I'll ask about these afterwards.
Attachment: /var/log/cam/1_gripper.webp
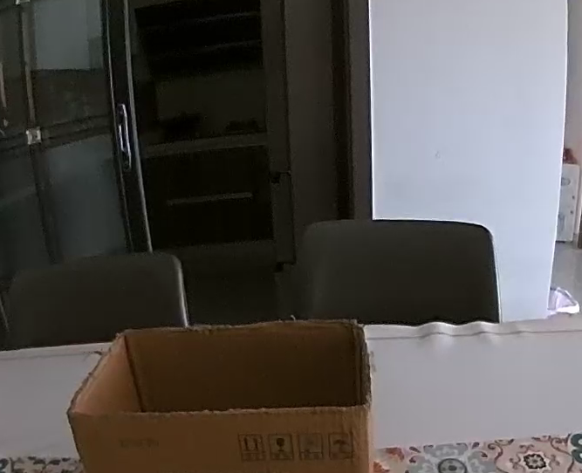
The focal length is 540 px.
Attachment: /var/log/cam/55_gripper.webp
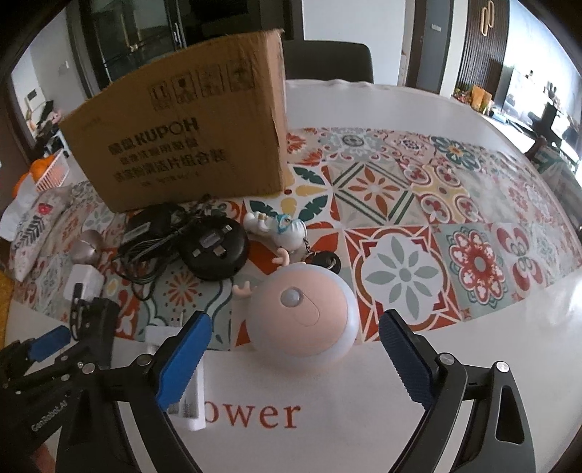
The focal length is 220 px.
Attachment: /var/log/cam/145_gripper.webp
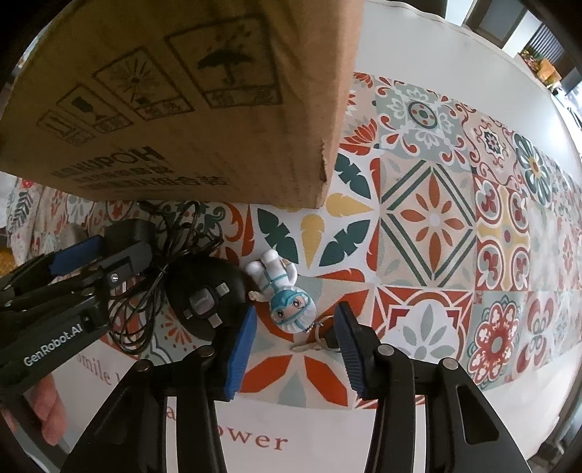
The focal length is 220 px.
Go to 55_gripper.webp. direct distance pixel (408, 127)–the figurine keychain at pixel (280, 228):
0.3 metres.
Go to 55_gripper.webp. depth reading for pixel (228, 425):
0.1 metres.
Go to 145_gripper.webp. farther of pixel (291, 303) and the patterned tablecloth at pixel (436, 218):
The patterned tablecloth at pixel (436, 218).
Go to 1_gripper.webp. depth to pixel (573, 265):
3.2 metres.
